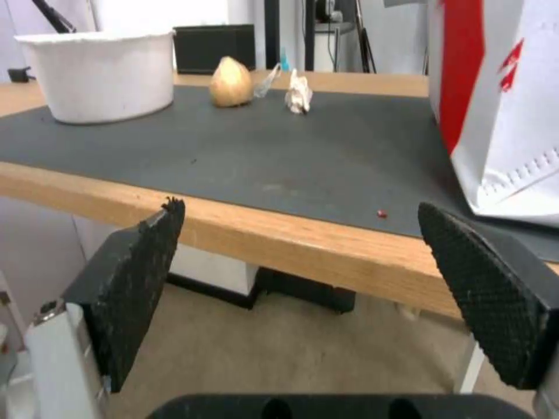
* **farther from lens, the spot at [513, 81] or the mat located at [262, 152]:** mat located at [262, 152]
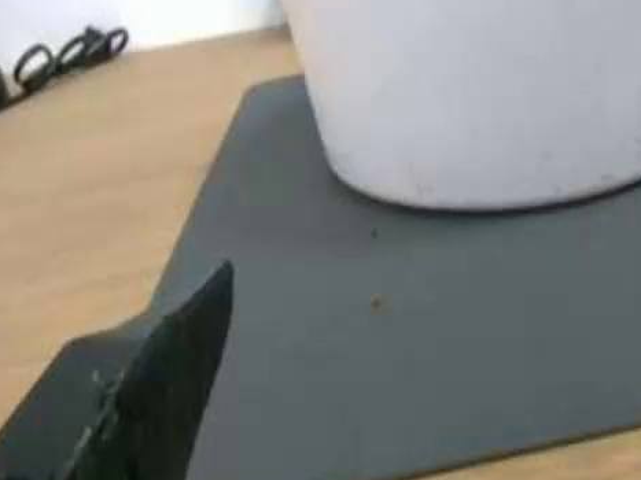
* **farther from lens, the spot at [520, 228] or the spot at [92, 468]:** spot at [520, 228]
